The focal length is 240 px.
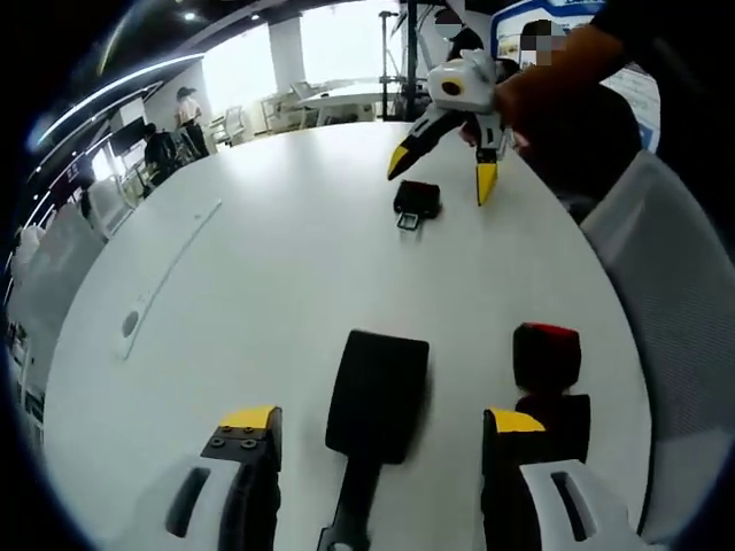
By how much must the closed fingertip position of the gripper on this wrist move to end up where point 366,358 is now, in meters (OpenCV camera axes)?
(-0.010, -0.020, 0.020)

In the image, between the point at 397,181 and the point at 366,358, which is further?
the point at 397,181

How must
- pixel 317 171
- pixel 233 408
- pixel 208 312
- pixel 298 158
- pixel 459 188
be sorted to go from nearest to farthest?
pixel 233 408
pixel 208 312
pixel 459 188
pixel 317 171
pixel 298 158

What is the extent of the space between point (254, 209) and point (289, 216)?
0.230 ft

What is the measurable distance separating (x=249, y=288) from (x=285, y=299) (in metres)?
0.04

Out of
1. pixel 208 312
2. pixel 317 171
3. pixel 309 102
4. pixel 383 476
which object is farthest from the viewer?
pixel 309 102

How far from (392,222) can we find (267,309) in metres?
0.16

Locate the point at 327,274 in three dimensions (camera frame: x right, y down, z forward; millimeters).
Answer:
(-45, -15, 215)

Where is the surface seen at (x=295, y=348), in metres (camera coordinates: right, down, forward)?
(-0.062, 0.043, 0.173)

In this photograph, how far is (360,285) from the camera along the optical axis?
206 millimetres

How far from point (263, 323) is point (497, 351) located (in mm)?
188

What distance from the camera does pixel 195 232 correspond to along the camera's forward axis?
278mm

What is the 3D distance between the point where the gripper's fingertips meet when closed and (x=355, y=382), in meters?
0.02

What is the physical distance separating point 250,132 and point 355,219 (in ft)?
14.51

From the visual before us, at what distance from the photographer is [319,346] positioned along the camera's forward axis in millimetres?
173

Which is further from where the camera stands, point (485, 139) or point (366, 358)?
point (485, 139)

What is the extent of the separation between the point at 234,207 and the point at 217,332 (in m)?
0.22

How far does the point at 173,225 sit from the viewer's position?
30.1 centimetres

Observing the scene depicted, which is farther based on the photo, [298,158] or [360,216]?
[298,158]

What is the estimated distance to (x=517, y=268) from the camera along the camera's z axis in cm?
21.4

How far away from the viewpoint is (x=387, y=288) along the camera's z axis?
20.3cm

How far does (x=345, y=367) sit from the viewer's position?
13.3 centimetres

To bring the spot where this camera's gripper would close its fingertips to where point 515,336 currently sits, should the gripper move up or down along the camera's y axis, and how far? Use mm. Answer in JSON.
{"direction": "up", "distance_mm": 27}

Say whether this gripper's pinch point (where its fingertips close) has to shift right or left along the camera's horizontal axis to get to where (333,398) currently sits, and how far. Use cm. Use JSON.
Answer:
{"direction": "left", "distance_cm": 2.8}

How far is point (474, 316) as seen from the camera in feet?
0.60

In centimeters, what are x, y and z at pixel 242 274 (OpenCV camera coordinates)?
(-13.7, -1.7, 22.0)

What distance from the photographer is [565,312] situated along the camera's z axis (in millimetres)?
180
